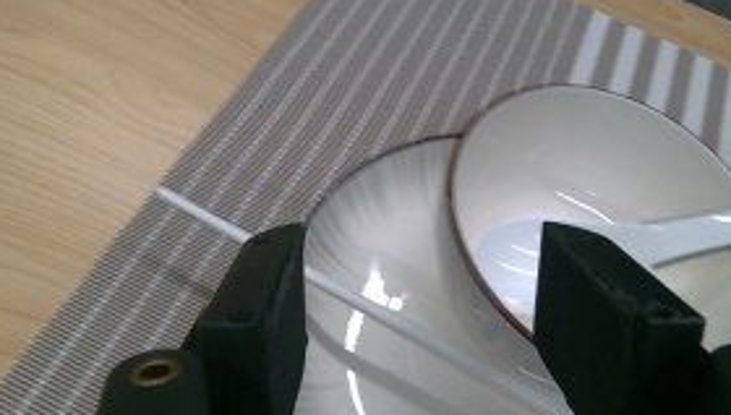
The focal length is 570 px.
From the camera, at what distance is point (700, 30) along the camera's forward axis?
0.36 metres

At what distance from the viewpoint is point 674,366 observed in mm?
69

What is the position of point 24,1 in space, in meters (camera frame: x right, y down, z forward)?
(-0.173, -0.105, 0.293)

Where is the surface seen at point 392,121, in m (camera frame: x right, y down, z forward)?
(0.014, -0.043, 0.287)

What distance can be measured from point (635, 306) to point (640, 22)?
0.34 metres

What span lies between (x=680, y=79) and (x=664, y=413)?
319 mm

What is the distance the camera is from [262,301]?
0.07 metres

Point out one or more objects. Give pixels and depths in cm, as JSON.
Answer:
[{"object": "chopstick", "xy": [411, 332], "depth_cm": 22.4}]

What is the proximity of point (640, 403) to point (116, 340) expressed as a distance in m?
0.20

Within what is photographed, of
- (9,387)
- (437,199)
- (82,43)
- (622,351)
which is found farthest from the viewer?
(82,43)

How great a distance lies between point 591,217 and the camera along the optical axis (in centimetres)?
22.5

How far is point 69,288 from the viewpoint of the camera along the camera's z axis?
223 mm

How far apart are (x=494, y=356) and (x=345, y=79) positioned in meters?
0.17

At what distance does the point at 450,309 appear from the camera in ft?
0.76

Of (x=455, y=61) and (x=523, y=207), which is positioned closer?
(x=523, y=207)

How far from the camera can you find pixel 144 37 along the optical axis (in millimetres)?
292

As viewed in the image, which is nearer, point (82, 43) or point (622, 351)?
point (622, 351)

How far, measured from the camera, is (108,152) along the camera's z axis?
0.840 feet
